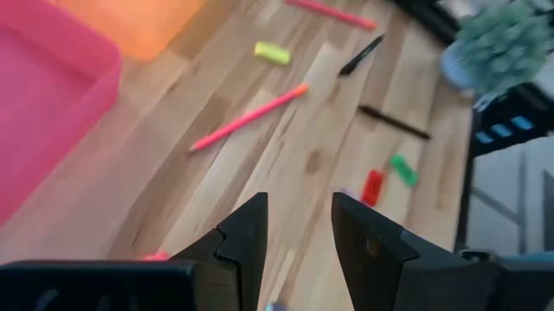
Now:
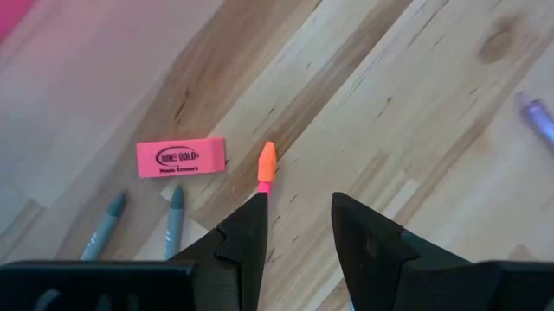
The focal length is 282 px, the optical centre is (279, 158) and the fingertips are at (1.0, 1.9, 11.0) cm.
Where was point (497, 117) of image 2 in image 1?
[326, 202]
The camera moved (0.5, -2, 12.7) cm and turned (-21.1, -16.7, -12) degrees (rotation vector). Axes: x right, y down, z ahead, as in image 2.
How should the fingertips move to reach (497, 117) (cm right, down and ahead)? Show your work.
Match in image 1: (326, 202)
Lens distortion: small
With the camera's turn undone = (326, 202) rotated by (21.1, 16.7, 12) degrees = (418, 115)
Parallax in x = 418 - 497 = -79 px
Pixels from centre = 418 - 279 = 139 px
Depth = (focal length * move right - pixels from centre * move ahead) / parallax = (282 * 0.5 - 139 * 12.7) / (-79) = (141 - 1765.3) / (-79) = -1624.3 / (-79) = 20.6 cm
Right of the camera ~ 16.2 cm
Down from the camera ~ -3.1 cm
Offset = (right, down, depth) - fingertips = (16.2, -3.1, 20.6) - (1.0, 1.9, 11.0) = (15.2, -5.0, 9.6) cm
If I closed now, would that point be between the fingertips? no
